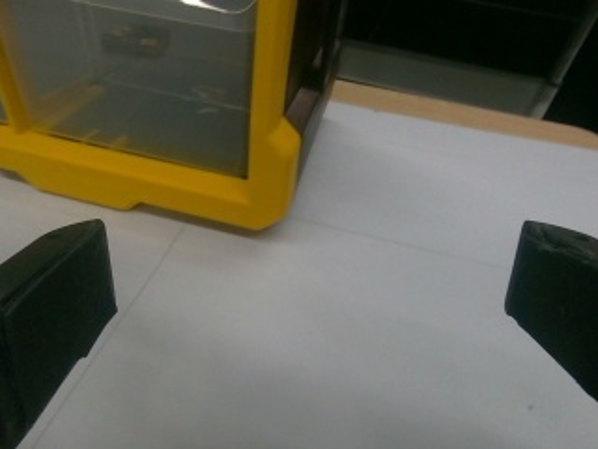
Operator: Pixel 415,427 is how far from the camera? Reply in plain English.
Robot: From where the picture was taken, pixel 415,427 is about 133 millimetres away.
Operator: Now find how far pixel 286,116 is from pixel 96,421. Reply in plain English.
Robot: The segment joining pixel 96,421 and pixel 286,116 has a length of 123 millimetres.
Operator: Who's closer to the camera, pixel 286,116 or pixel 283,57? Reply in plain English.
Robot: Between pixel 286,116 and pixel 283,57, the lens is nearest to pixel 283,57.
